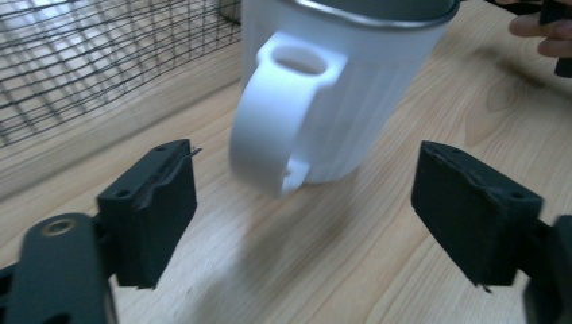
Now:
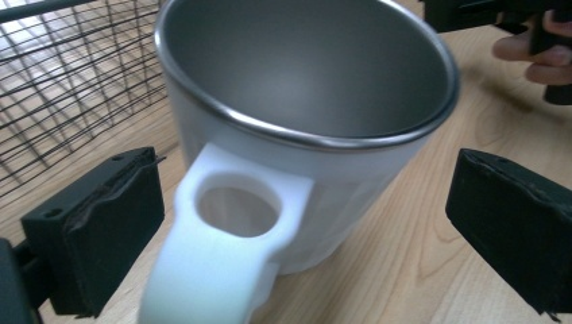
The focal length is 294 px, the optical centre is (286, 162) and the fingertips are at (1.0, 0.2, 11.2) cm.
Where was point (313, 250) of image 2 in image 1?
[337, 153]
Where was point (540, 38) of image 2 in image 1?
[549, 8]
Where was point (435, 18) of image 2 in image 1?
out of view
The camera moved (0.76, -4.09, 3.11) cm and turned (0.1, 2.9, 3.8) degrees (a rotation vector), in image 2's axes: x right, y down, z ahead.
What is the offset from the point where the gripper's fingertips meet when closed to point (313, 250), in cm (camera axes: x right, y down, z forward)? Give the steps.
Same point in image 1: (337, 153)
Lens distortion: small
Corrected for the turn = (337, 153) rotated by (-0.1, -2.9, -3.8) degrees = (321, 151)
Shift in y = 151 − 250 = -99 px
Pixels from centre = 151 − 162 = -11 px
Depth = (focal length × move down − pixels from centre × move ahead) ÷ shift = (294 × (-4.09) − (-11) × 3.11) ÷ (-99) = (-1202.46 − (-34.21)) ÷ (-99) = -1168.25 ÷ (-99) = 11.8 cm
Right of the camera = (x − centre x) × depth ÷ focal length = (313 − 286) × 11.8 ÷ 294 = 1.1 cm
Down from the camera = (y − centre y) × depth ÷ focal length = (250 − 162) × 11.8 ÷ 294 = 3.5 cm
From the fingertips = (right, down, depth) − fingertips = (1.1, 3.5, 11.8) − (1.0, 0.2, 11.2) = (0.1, 3.3, 0.6) cm
If I closed now, would that point be between the fingertips? no
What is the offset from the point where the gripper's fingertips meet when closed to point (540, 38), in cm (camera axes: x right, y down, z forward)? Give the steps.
Same point in image 1: (549, 8)
Lens distortion: small
Corrected for the turn = (549, 8) rotated by (-0.1, -2.9, -3.8) degrees = (513, -1)
Shift in y = -1 − 38 = -39 px
Pixels from centre = -1 − 162 = -163 px
Depth = (focal length × move down − pixels from centre × move ahead) ÷ shift = (294 × (-4.09) − (-163) × 3.11) ÷ (-39) = (-1202.46 − (-506.93)) ÷ (-39) = -695.53 ÷ (-39) = 17.8 cm
Right of the camera ≈ 15.6 cm
Down from the camera ≈ -7.6 cm
From the fingertips = (right, down, depth) − fingertips = (15.6, -7.6, 17.8) − (1.0, 0.2, 11.2) = (14.6, -7.8, 6.6) cm
If I closed now, would that point be between the fingertips? no
